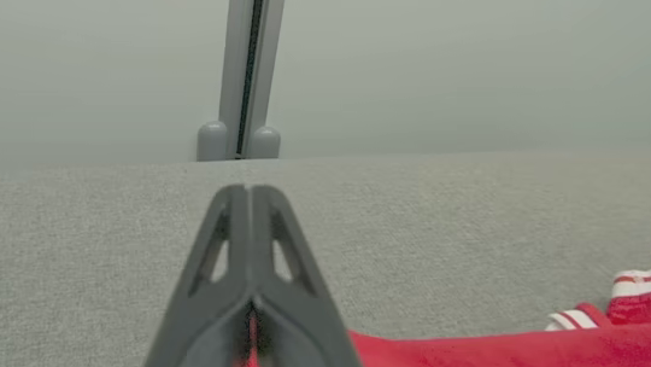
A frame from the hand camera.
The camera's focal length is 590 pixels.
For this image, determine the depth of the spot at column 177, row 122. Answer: 29.5 in
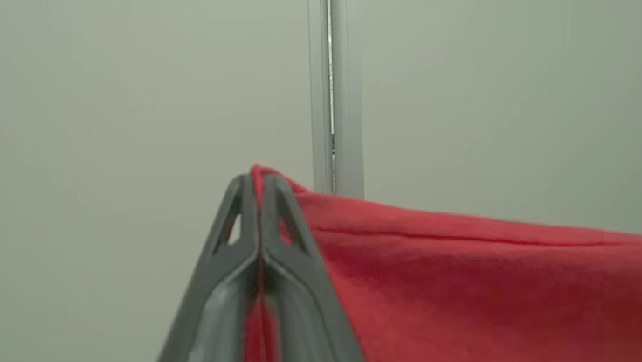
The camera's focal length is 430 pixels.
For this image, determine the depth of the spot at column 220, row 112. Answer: 20.1 in
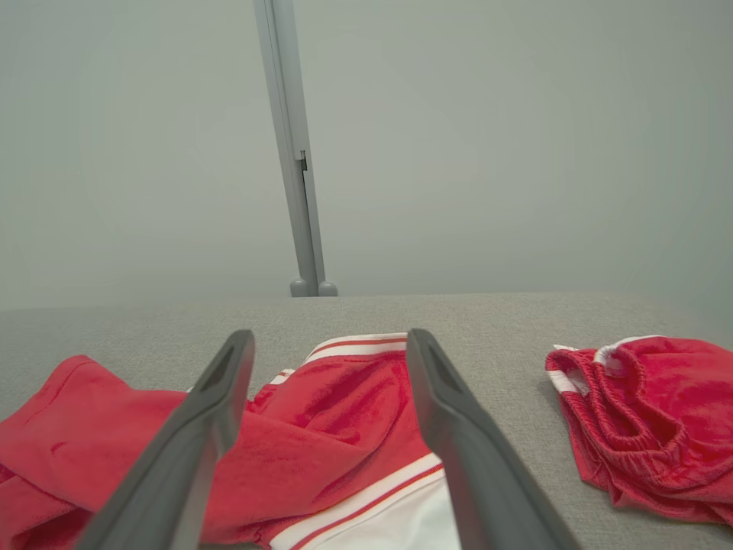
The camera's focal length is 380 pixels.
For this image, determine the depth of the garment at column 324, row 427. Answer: 9.2 in
